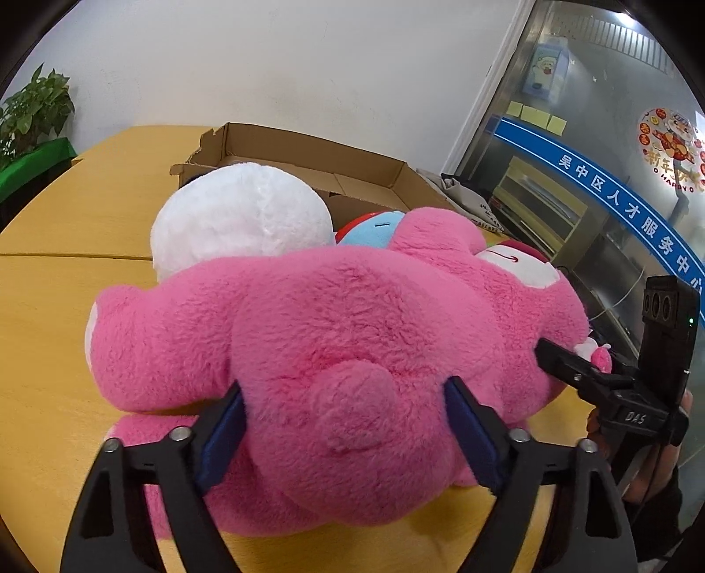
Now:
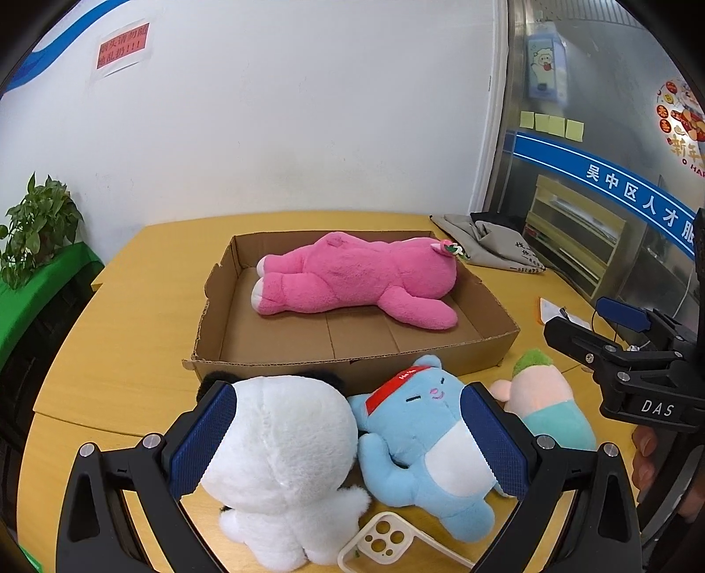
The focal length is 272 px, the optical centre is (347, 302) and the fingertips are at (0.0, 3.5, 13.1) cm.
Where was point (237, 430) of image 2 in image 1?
[233, 177]
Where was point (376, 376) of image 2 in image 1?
[346, 216]
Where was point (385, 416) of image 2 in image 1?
[355, 237]
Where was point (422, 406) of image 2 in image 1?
[390, 230]
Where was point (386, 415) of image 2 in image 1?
[356, 236]
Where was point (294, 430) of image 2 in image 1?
[288, 188]
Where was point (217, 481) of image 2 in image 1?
[190, 224]
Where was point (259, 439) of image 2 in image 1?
[254, 185]
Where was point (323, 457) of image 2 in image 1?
[310, 220]
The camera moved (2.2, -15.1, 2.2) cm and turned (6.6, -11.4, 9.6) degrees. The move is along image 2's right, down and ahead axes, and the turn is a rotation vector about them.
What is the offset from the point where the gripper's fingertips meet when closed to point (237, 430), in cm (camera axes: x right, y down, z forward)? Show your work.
Match in image 1: (233, 177)
Lens distortion: too large to triangulate
Depth by eye: about 17.2 cm
Right of the camera: about -8.1 cm
Down from the camera: about 9.4 cm
Offset = (right, down, depth) - fingertips = (-8.1, 9.4, 17.2) - (0.0, 3.5, 13.1) = (-8.1, 5.9, 4.1) cm
Between the fingers? no
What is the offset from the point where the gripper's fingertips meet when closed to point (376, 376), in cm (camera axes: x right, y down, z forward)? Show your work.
Match in image 1: (346, 216)
Lens distortion: small
Corrected for the turn = (346, 216) rotated by (-6.6, 11.4, -9.6) degrees = (388, 245)
Disparity in y = 245 - 376 = -131 px
Pixels from centre = 245 - 302 = -57 px
Depth = (focal length * move down - pixels from centre * move ahead) / disparity = (272 * (-15.1) - (-57) * 2.2) / (-131) = (-4107.2 - (-125.4)) / (-131) = -3981.8 / (-131) = 30.4 cm
Right of the camera: about 3.4 cm
Down from the camera: about 8.5 cm
Offset = (right, down, depth) - fingertips = (3.4, 8.5, 30.4) - (0.0, 3.5, 13.1) = (3.4, 5.0, 17.3) cm
Between the fingers? no
